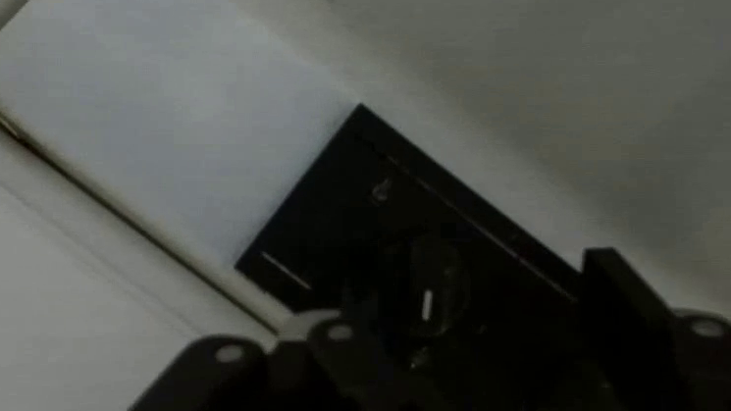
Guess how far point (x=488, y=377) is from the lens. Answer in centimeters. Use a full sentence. In camera coordinates, point (x=488, y=377) has a depth of 17.2 cm.
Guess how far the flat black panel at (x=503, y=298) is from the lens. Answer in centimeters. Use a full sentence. In camera coordinates, the flat black panel at (x=503, y=298) has a depth of 17.4 cm.
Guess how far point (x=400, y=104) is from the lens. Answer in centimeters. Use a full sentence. In camera coordinates, point (x=400, y=104) has a depth of 17.7 cm.
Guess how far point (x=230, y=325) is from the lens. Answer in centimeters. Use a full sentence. In camera coordinates, point (x=230, y=325) has a depth of 17.6 cm.
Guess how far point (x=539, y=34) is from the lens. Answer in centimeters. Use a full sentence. In camera coordinates, point (x=539, y=34) has a depth of 15.1 cm.
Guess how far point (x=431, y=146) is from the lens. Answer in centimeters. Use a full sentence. In camera coordinates, point (x=431, y=146) has a depth of 17.7 cm.
